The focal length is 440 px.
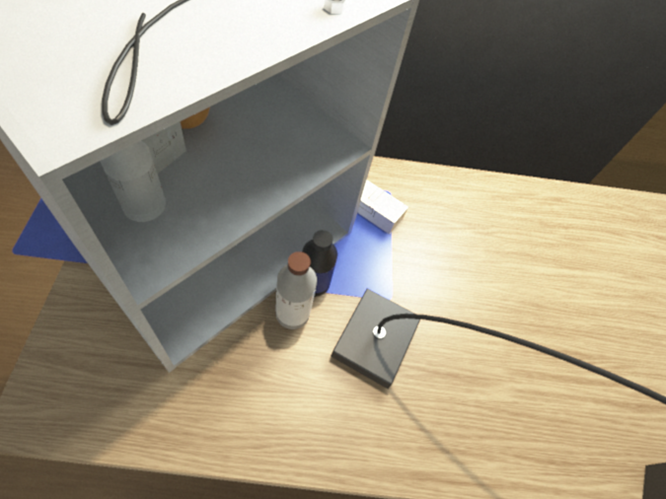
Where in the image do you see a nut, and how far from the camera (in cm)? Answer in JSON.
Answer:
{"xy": [334, 3], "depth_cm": 40.4}

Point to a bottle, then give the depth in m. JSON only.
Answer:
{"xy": [135, 182], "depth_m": 0.462}

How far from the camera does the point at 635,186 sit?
233.9 centimetres

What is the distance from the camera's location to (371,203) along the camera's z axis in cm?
82.3

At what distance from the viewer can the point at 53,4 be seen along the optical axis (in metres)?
0.370

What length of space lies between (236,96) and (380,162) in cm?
38.0

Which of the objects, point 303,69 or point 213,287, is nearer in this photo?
point 303,69

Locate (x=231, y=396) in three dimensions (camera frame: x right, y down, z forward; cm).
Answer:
(-15.2, 22.0, 65.2)

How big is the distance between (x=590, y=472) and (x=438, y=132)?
92.0 cm

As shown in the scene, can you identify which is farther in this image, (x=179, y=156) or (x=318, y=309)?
(x=318, y=309)

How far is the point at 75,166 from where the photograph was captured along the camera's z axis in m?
0.289

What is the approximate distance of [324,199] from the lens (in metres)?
0.812

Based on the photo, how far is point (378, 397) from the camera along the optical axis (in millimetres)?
680

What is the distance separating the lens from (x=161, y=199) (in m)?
0.517

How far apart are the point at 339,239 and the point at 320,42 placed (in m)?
0.453

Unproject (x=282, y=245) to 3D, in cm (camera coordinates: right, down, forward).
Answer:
(-9.1, -0.8, 78.5)

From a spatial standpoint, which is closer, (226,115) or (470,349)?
(226,115)

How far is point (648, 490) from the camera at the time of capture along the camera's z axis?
0.649m

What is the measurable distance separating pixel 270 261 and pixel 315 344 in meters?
0.164
